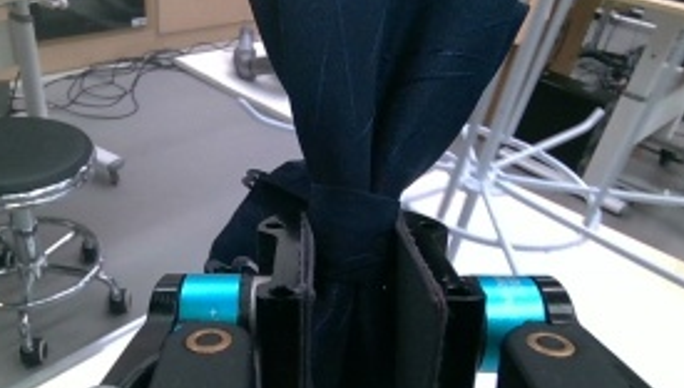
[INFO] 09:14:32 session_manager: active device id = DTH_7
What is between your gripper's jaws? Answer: Dark blue fabric
I need to know which of the dark blue cloth at 379,70 and point 575,110 is farther from the camera. Answer: point 575,110
Estimate how far from the lens point 180,83 is. Answer: 2.43 m
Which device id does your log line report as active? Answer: DTH_7
Depth estimate for point 657,145, please. Answer: 2.42 m
distance from camera to point 197,369? Answer: 0.06 m
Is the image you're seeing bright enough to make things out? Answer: Yes, the scene is well lit, though the picture is a little soft.
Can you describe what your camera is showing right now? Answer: My gripper is holding a bunched piece of dark blue fabric in a room with a wheeled stool, a white rack with thin bars and some cables on the grey floor.
